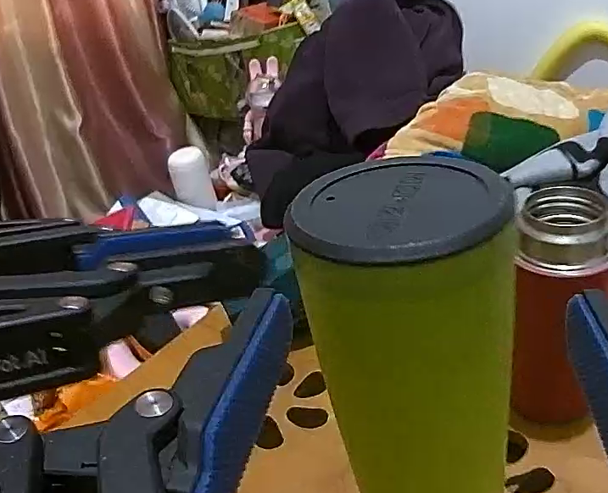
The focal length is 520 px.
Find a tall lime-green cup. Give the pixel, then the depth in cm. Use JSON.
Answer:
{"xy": [419, 371], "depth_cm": 13.5}

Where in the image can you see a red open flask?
[556,301]

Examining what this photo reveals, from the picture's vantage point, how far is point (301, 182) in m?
0.877

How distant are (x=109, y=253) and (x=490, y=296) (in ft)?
0.408

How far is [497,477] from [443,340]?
85 mm

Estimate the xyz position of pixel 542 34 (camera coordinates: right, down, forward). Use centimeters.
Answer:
(79.3, -71.8, 154.0)

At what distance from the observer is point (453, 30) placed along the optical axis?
101.9cm

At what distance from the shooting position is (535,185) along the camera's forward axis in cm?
57.6

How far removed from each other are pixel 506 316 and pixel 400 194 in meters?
0.046

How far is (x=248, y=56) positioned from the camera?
1.738m

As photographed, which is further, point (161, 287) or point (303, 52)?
point (303, 52)

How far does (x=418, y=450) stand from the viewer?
0.503 ft

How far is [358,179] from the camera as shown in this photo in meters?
0.159

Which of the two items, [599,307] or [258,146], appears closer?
[599,307]

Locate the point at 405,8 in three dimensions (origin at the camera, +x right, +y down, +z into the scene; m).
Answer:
(0.204, -0.505, 1.021)

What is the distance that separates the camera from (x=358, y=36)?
984mm

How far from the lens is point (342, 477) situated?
0.272 m

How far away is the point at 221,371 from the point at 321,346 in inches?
2.49

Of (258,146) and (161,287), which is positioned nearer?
(161,287)
